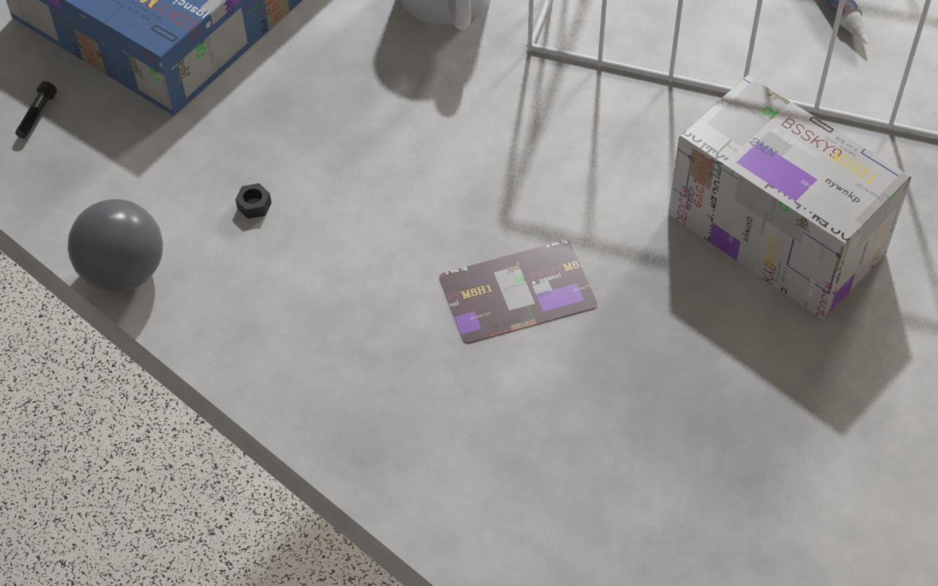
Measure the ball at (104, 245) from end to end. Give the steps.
True size: about 5.6 cm
Edge pixels: (67, 245), (163, 245)
Size in pixels = 163 - 67 = 96 px
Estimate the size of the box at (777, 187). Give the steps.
True size: about 14.4 cm
Edge pixels: (689, 127), (881, 258)
Size in pixels = sqrt((881 - 689)^2 + (258 - 127)^2) = 232 px
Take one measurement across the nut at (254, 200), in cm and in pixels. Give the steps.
True size: about 2.2 cm
Edge pixels: (236, 204), (270, 197)
Size in pixels = sqrt((270 - 236)^2 + (204 - 197)^2) = 35 px
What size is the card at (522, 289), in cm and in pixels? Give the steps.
True size: about 8.5 cm
Edge pixels: (452, 309), (583, 272)
Size in pixels = sqrt((583 - 452)^2 + (309 - 272)^2) = 136 px
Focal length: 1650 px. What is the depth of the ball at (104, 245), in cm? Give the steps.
Distance from the camera = focal length * true size / size in pixels = 1650 * 5.6 / 96 = 96.2 cm
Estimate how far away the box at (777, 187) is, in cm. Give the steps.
Distance from the camera = focal length * true size / size in pixels = 1650 * 14.4 / 232 = 102.4 cm
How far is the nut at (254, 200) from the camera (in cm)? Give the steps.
Distance from the camera = focal length * true size / size in pixels = 1650 * 2.2 / 35 = 103.7 cm
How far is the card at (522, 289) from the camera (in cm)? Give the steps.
Distance from the camera = focal length * true size / size in pixels = 1650 * 8.5 / 136 = 103.1 cm
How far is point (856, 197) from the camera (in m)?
0.952
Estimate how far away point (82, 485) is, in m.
1.982
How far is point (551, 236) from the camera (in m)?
1.034
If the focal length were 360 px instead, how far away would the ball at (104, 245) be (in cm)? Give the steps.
Distance from the camera = focal length * true size / size in pixels = 360 * 5.6 / 96 = 21.0 cm
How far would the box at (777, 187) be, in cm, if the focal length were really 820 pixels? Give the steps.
Distance from the camera = focal length * true size / size in pixels = 820 * 14.4 / 232 = 50.9 cm
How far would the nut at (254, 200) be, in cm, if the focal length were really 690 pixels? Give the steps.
Distance from the camera = focal length * true size / size in pixels = 690 * 2.2 / 35 = 43.4 cm
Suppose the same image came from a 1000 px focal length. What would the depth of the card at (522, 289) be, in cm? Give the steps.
Distance from the camera = focal length * true size / size in pixels = 1000 * 8.5 / 136 = 62.5 cm
